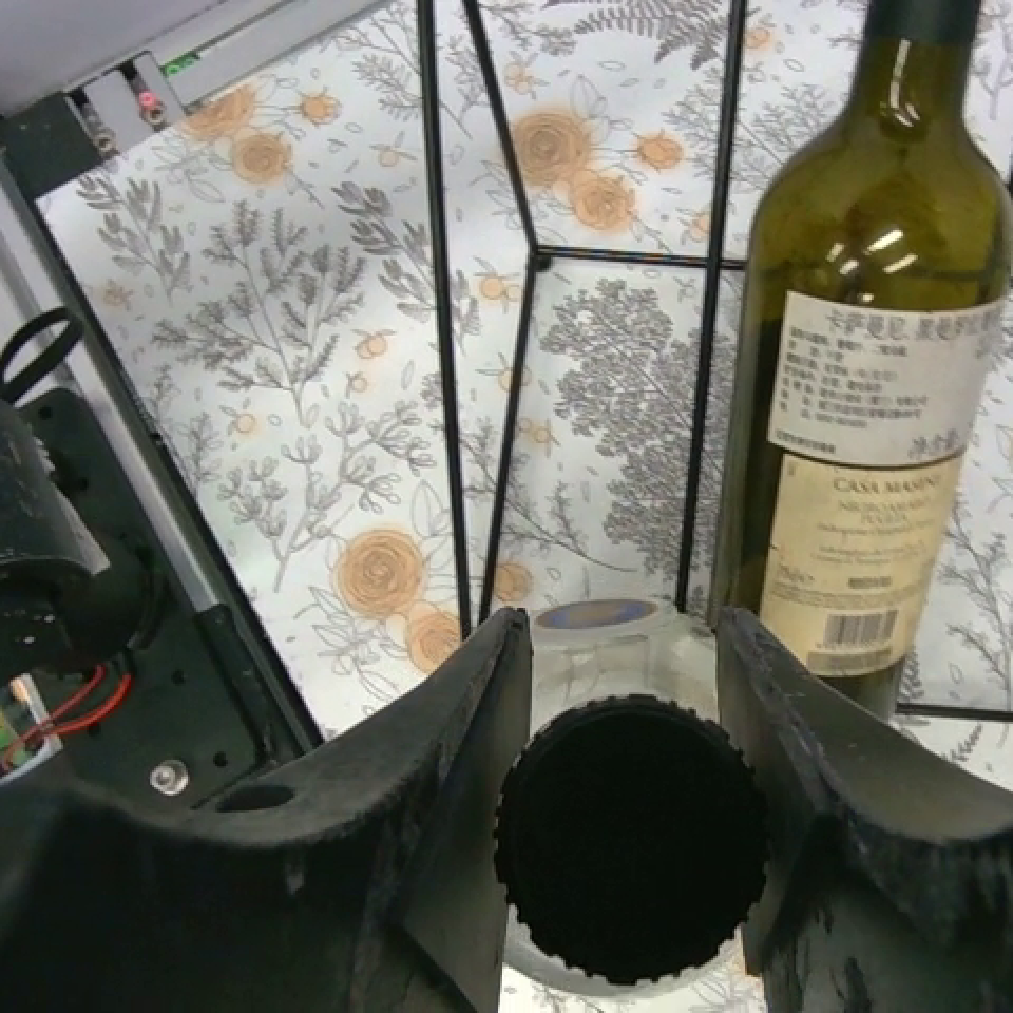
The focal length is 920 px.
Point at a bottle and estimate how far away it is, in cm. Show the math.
Pixel: (878, 264)
Endpoints: (740, 323), (989, 370)
Span in pixels = sqrt((989 - 740)^2 + (370 - 323)^2) = 253 px
Real span: about 7.0 cm
Depth = focal length * real span / span in pixels = 920 * 7.0 / 253 = 25.5 cm
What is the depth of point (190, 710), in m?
0.38
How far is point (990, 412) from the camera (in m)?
0.41
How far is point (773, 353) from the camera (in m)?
0.25
